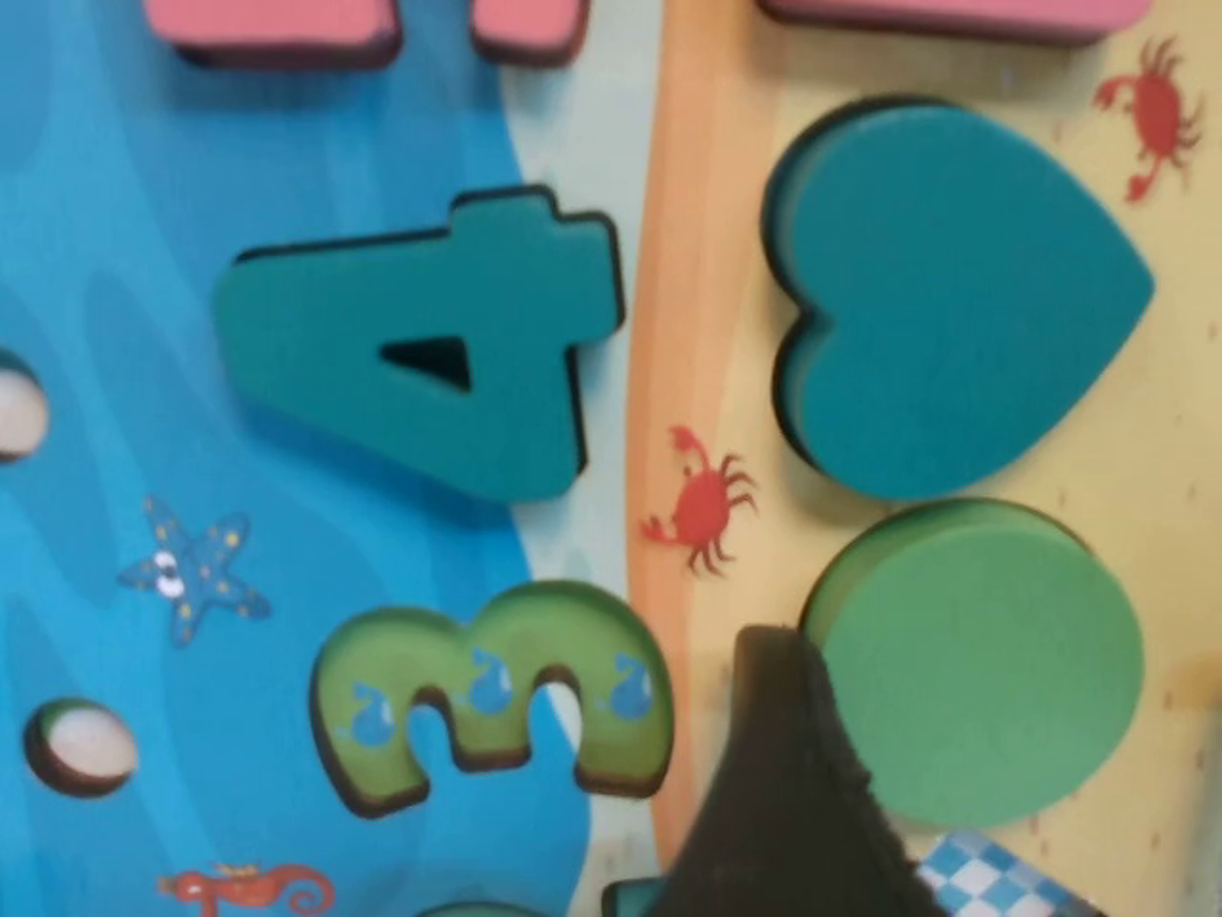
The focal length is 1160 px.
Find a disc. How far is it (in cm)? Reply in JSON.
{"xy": [974, 660], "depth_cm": 11.6}
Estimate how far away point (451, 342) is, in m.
0.107
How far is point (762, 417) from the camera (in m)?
0.116
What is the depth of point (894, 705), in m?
0.118
